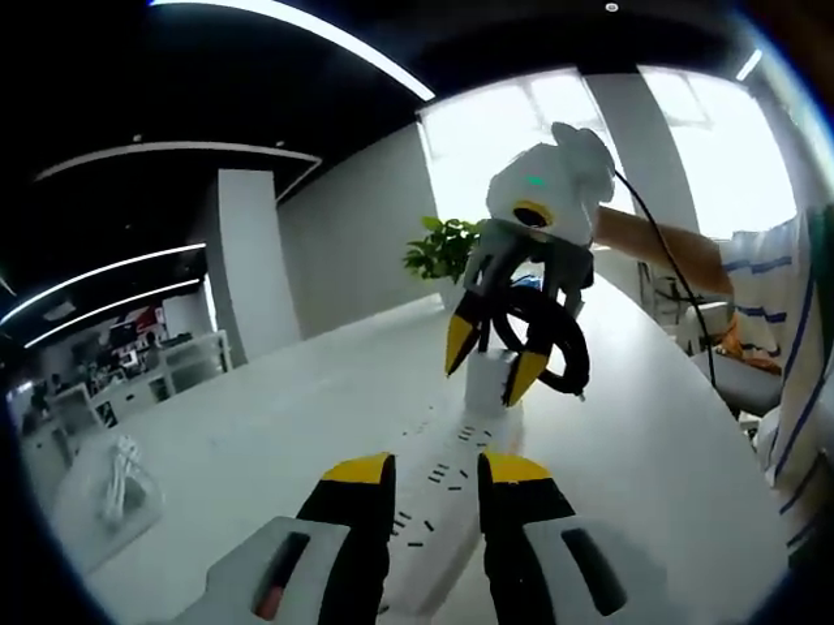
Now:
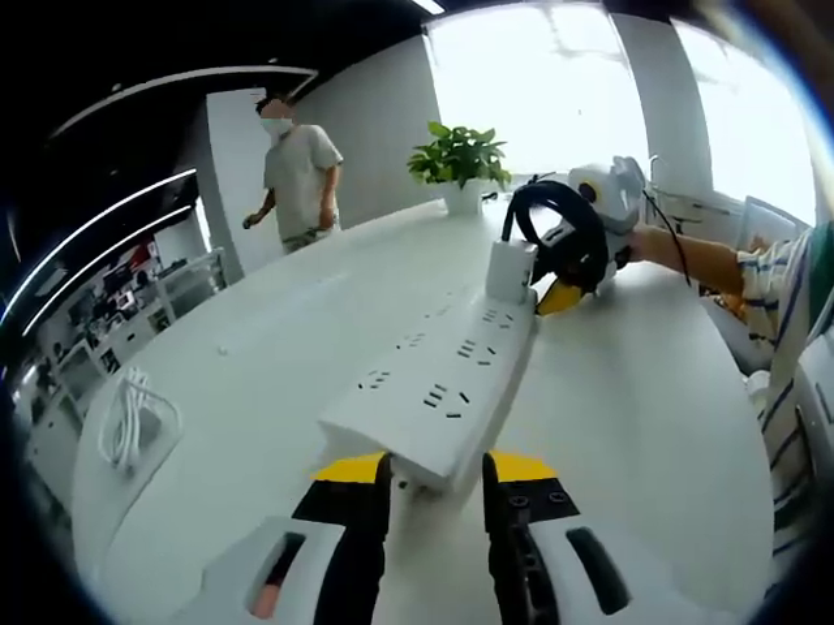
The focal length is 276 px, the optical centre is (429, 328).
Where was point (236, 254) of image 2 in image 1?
[239, 338]
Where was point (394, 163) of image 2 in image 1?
[391, 257]
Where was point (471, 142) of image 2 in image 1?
[463, 234]
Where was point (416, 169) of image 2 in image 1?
[411, 265]
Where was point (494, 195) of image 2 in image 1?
hidden
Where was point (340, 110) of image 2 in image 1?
[342, 201]
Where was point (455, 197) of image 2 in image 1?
[450, 292]
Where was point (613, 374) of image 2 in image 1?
[602, 474]
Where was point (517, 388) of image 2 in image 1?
hidden
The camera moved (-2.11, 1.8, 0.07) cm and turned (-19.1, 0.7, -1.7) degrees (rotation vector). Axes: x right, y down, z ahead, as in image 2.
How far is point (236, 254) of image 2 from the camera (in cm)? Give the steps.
In image 1: (239, 338)
Lens distortion: too large to triangulate
Estimated depth ≈ 233.2 cm
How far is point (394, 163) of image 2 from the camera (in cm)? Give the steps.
In image 1: (391, 257)
Lens distortion: too large to triangulate
Estimated depth ≈ 236.3 cm
